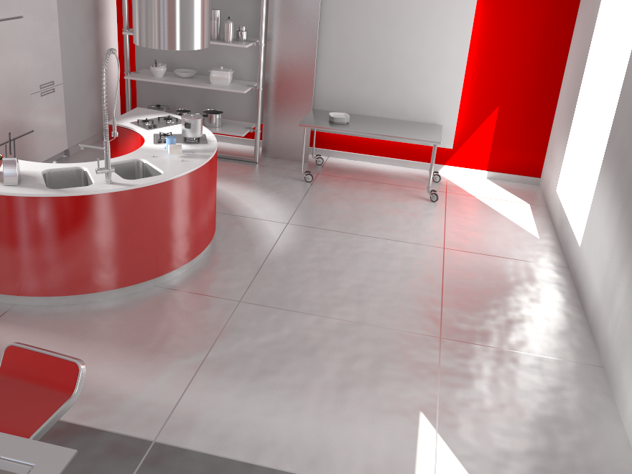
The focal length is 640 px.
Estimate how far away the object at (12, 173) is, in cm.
433.8
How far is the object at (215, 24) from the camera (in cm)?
715.5
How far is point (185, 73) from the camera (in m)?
7.599
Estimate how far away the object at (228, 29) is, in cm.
709.1
